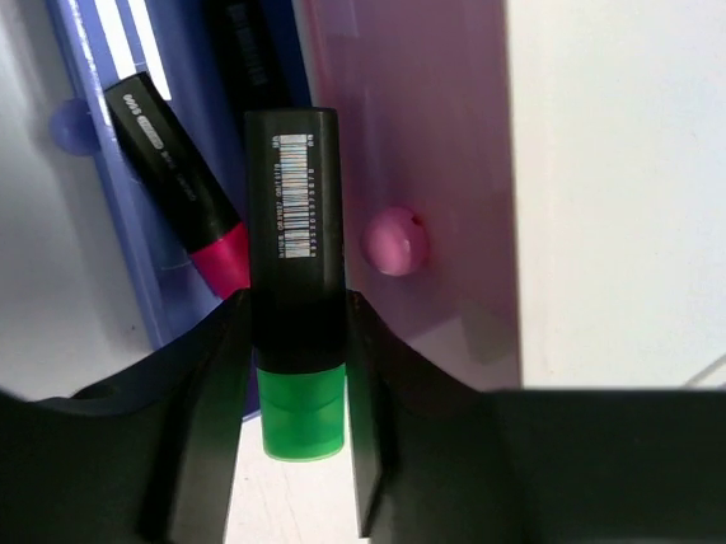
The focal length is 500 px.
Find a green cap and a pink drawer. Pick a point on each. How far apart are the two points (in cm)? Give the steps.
Green cap: pixel (300, 404), depth ≈ 13.6 cm
Pink drawer: pixel (404, 6), depth ≈ 10.6 cm
Offset across the image ≈ 9.7 cm
Depth offset = 13.6 − 10.6 = 3.0 cm
Distance = √(offset across the image² + depth offset²) = √(9.7² + 3.0²) = 10.2 cm
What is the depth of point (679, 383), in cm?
15.6
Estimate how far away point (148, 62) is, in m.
0.204
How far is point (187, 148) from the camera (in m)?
0.205
